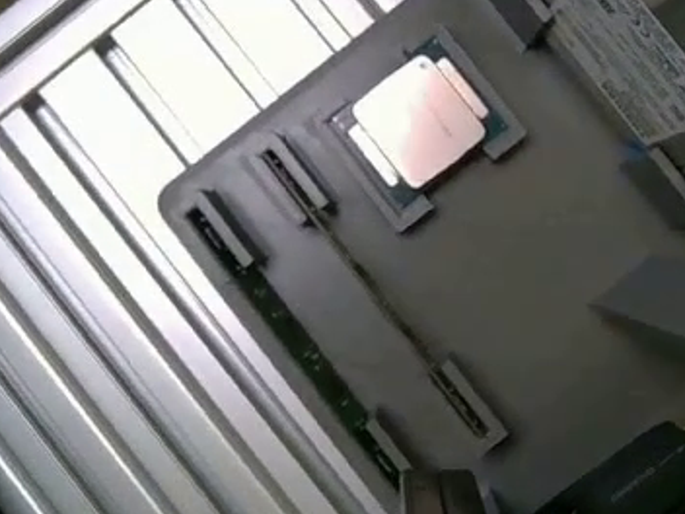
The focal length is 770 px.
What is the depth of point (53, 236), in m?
0.323
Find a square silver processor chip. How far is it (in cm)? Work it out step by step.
Location: (421, 117)
Endpoints: (370, 161), (467, 83)
Size in pixels = √((467 - 370)² + (161 - 83)²) = 124 px
Real size ≈ 4.9 cm
Distance from the camera = focal length × real size / size in pixels = 770 × 4.9 / 124 = 30.4 cm
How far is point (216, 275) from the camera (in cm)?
31.3
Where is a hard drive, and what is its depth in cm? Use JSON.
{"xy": [684, 18], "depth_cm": 20.2}
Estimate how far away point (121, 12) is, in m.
0.327
